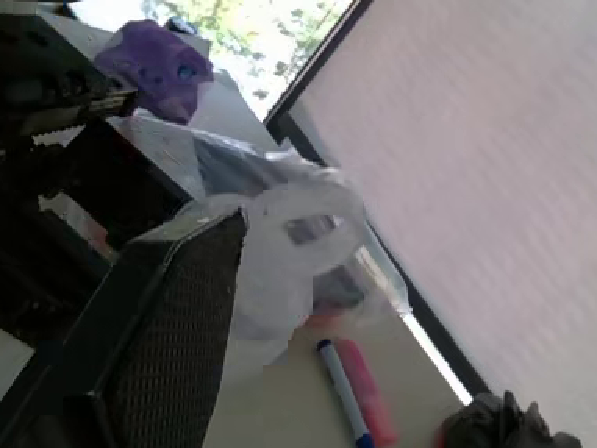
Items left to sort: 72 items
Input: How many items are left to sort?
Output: There are 72 items left to sort.
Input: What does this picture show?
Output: A dark gripper is near a clear plastic bag and a couple of markers on a pale surface beside a window.
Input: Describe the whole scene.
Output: The camera looks at a tilted angle over a pale surface holding a crumpled clear plastic bag, two pens or markers lying side by side, and a purple item further back. Dark gripper or robot parts fill the left side, including a textured black pad. A large pale panel or blind covers the right, and bright light and greenery show through a window at the top.
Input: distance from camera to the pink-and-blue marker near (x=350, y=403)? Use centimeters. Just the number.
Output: 53.5
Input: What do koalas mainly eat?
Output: Eucalyptus leaves
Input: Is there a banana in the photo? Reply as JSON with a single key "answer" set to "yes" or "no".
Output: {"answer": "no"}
